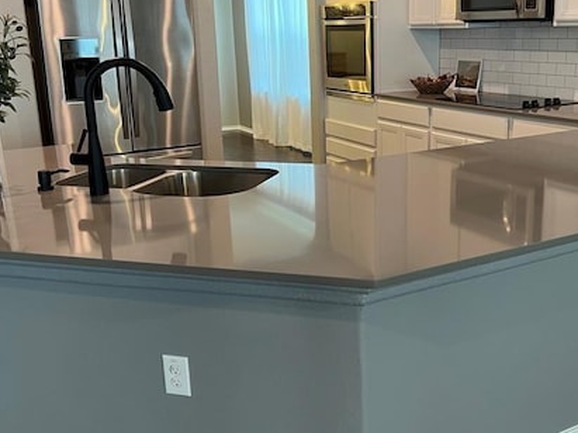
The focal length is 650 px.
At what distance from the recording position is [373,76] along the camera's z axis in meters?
5.13

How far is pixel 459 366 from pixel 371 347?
12.5 inches

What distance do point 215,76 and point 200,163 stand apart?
206 cm

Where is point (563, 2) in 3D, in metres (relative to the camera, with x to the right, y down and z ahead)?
(1.66, -1.30, 3.78)

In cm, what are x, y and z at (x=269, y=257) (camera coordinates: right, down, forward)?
(-5, 10, 156)

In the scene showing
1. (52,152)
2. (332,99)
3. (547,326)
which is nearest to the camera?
(547,326)

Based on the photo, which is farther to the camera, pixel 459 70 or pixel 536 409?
pixel 459 70

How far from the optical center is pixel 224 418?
5.92 feet

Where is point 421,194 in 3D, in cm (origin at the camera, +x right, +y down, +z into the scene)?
(42, -7, 205)

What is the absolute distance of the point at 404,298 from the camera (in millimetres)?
1621

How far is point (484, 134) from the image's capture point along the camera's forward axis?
4.11 meters

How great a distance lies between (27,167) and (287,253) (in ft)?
5.12

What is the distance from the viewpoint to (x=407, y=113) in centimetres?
483

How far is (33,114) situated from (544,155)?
10.6 ft

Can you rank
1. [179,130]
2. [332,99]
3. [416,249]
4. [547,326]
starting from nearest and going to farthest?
[416,249]
[547,326]
[179,130]
[332,99]

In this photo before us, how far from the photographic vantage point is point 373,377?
1.64 metres

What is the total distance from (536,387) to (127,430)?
3.92 feet

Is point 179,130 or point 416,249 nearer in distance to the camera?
point 416,249

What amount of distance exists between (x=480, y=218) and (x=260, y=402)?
2.54 feet

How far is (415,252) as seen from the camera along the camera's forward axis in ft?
5.12

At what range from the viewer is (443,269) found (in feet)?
4.91

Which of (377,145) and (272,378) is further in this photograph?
(377,145)

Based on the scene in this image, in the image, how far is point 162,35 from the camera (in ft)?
14.4
